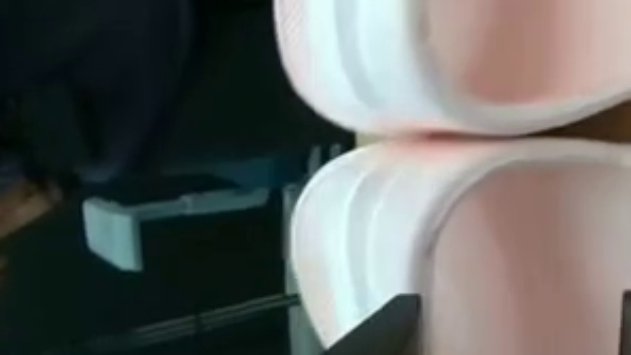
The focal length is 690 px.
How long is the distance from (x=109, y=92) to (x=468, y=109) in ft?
2.066

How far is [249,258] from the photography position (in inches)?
97.73

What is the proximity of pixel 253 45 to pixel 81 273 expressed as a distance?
5.521 ft

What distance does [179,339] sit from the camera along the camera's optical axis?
2.408 m

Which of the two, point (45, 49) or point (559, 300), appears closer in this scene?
point (559, 300)

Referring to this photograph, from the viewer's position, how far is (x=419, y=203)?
12.0cm

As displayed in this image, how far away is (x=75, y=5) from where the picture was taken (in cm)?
66.8

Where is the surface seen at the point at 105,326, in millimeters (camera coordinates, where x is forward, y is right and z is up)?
(2303, -642, -470)

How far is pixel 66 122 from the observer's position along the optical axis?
27.31 inches

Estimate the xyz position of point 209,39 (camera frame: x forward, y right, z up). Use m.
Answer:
(0.740, -0.103, 0.140)

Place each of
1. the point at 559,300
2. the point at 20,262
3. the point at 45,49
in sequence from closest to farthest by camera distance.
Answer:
the point at 559,300 → the point at 45,49 → the point at 20,262

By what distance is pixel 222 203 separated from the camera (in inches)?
55.40

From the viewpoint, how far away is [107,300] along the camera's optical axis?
2299 mm

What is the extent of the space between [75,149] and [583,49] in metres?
0.640

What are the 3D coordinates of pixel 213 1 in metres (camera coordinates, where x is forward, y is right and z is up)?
(0.736, -0.098, 0.178)

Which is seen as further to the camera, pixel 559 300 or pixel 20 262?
pixel 20 262

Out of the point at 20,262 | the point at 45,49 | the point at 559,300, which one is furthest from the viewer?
the point at 20,262

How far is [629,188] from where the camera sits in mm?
131

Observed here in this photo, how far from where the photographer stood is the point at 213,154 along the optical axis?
2.582 ft

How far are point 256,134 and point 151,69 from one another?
5.27 inches

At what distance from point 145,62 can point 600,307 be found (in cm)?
62.5
